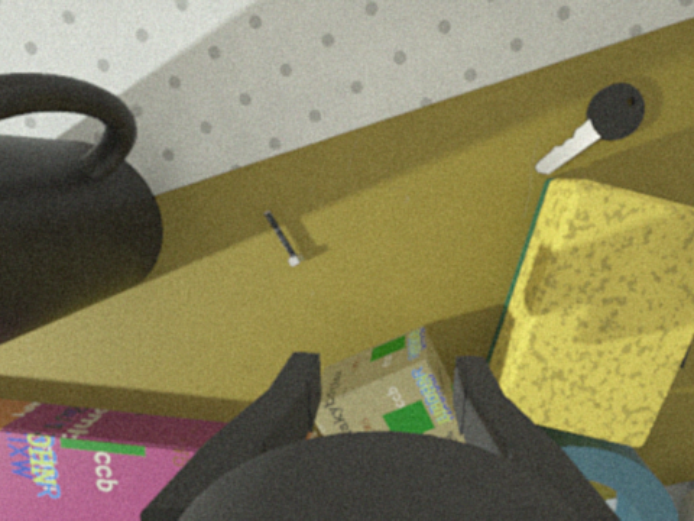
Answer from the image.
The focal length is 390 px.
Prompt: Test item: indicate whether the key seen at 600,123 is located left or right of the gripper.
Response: right

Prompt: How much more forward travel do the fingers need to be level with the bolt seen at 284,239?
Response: 54 mm

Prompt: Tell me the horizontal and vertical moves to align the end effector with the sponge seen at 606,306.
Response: right 83 mm; up 18 mm

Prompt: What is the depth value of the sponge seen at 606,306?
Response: 146 mm

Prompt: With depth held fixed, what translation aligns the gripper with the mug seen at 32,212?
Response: left 107 mm; up 57 mm

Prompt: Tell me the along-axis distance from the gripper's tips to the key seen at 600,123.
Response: 55 mm

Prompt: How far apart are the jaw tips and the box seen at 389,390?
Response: 24 mm

